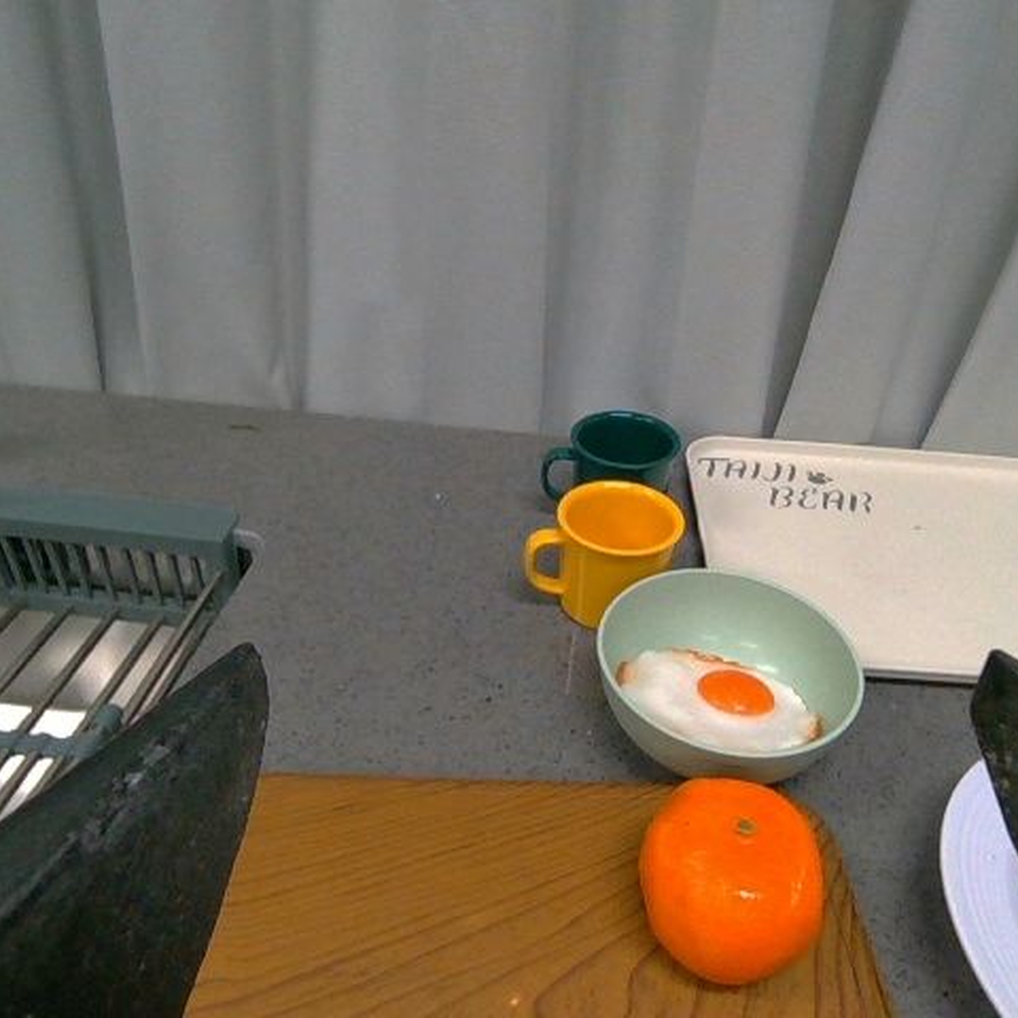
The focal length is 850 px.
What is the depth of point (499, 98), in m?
0.59
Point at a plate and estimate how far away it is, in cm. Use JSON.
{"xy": [1010, 949], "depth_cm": 33.5}
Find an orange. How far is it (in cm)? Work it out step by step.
Location: (732, 870)
Opposite edges: (641, 882), (821, 882)
Size in the image = 821 - 641 = 180 px
Physical size ~ 6.8 cm
Distance from the camera = focal length * physical size / size in the image = 850 * 6.8 / 180 = 32.1 cm
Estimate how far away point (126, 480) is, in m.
0.65
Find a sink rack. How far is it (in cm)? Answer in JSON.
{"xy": [66, 620], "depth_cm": 60.5}
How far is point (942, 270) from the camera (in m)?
0.63
